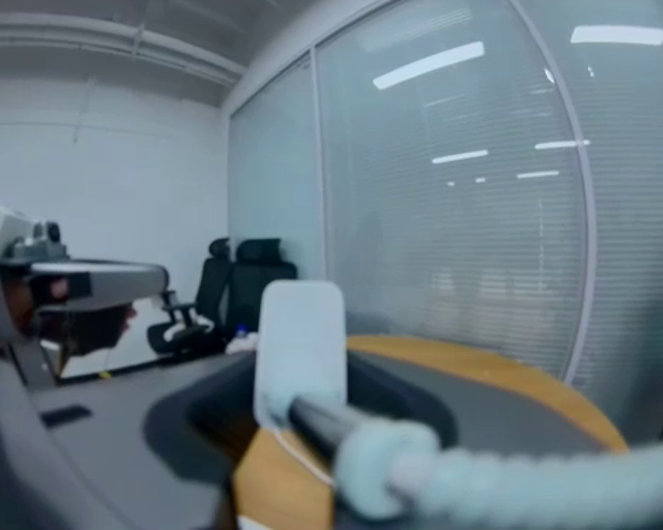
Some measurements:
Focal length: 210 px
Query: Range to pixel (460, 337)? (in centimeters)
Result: The camera is 75.1 cm from pixel (460, 337).
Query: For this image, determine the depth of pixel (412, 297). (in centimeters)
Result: Pixel (412, 297) sits about 86.0 cm away.
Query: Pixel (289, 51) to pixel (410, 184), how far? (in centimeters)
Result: Roughly 135.5 cm.
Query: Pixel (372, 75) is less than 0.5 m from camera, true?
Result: no
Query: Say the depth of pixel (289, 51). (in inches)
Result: Approximately 42.1 in.
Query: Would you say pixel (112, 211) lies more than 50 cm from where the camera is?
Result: yes
